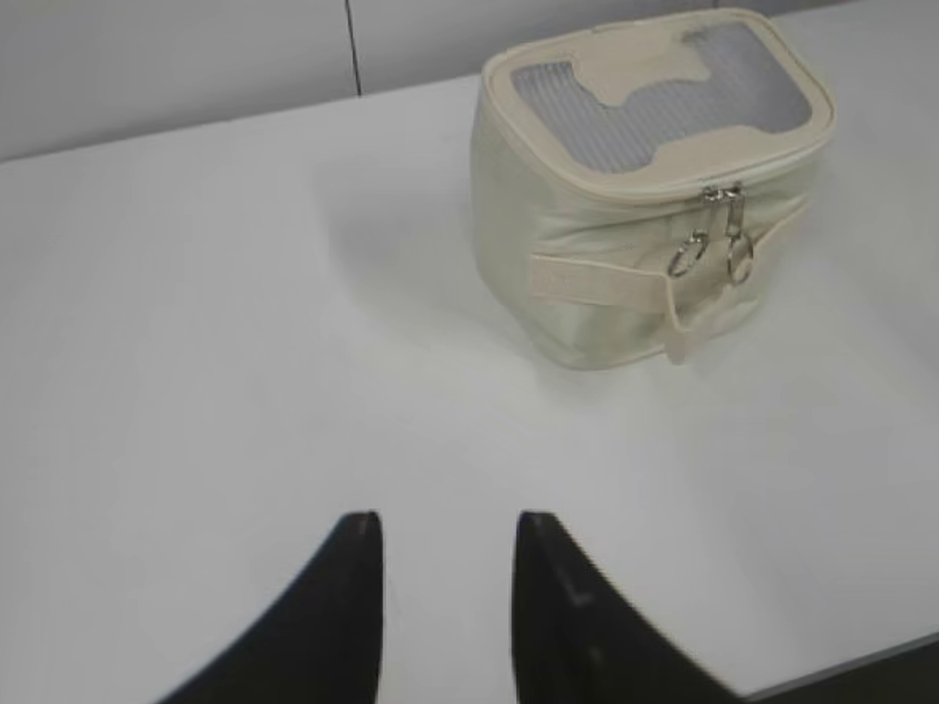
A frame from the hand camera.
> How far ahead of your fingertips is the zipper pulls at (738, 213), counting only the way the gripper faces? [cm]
approximately 28.9 centimetres
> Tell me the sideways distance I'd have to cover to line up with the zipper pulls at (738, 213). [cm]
14.7 centimetres to the right
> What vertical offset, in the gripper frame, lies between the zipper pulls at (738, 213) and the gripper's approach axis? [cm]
0.2 centimetres up
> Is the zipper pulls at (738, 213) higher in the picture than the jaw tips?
yes
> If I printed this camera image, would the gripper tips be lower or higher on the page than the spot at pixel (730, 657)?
higher
